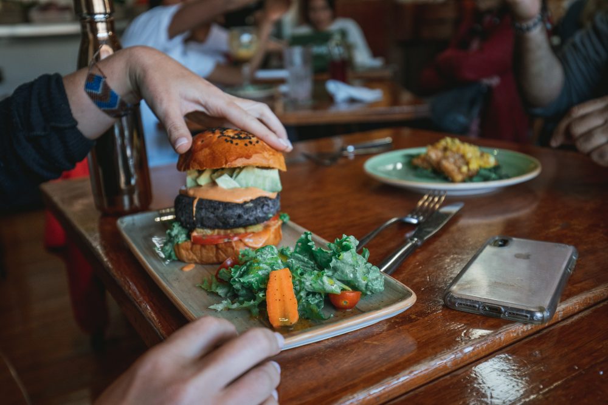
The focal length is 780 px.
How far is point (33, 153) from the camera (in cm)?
78.5
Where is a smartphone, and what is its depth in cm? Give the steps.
Pixel: (513, 279)
Edge pixels: (445, 295), (575, 263)
Span in the image = sqrt((575 - 445)**2 + (295 - 263)**2) = 134 px
True span ~ 10.6 cm
Distance from the camera = focal length * true span / span in the image = 780 * 10.6 / 134 = 61.7 cm
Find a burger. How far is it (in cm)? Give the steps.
Pixel: (227, 197)
Edge pixels: (205, 263), (247, 133)
Span in the image = sqrt((247 - 205)**2 + (263 - 133)**2) = 137 px
True span ~ 13.0 cm
Distance from the camera = focal length * true span / span in the image = 780 * 13.0 / 137 = 74.0 cm
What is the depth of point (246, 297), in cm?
60.6
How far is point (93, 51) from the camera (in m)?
0.825
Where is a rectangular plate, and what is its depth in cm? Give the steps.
Pixel: (200, 299)
Edge pixels: (123, 235), (402, 311)
Span in the image = sqrt((402 - 123)**2 + (311 - 235)**2) = 289 px
True span ~ 23.0 cm
Distance from the camera = focal length * true span / span in the image = 780 * 23.0 / 289 = 62.1 cm
